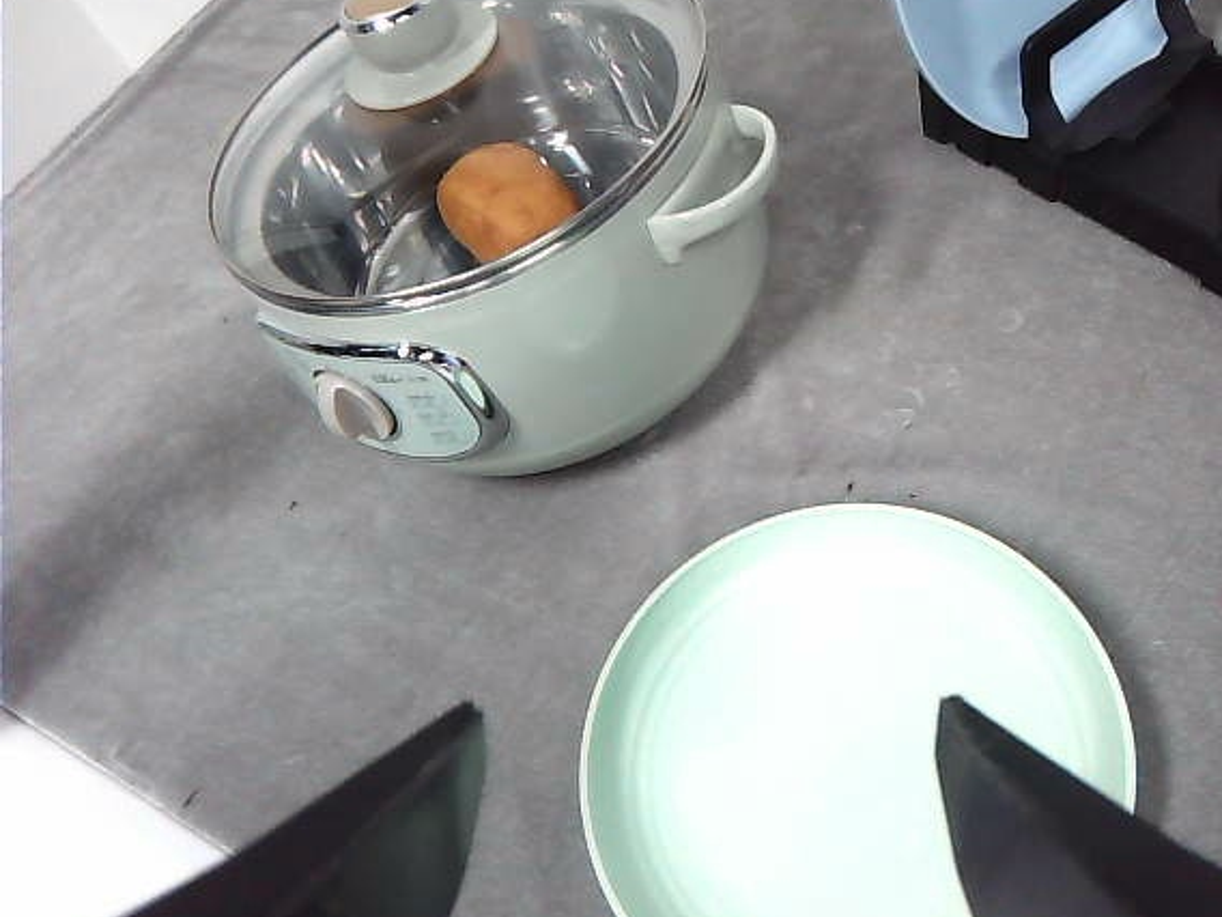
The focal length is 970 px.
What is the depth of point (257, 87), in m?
0.788
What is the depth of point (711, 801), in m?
0.375
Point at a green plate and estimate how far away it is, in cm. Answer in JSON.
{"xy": [861, 748], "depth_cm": 37.2}
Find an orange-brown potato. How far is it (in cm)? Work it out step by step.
Position in the image: (506, 196)
Opposite edges: (450, 229), (549, 167)
Span in the image = √((549 - 450)² + (229 - 167)²) = 117 px
Physical span ≈ 5.9 cm
Distance = focal length × physical span / span in the image = 970 × 5.9 / 117 = 48.9 cm
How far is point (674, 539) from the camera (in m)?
0.453
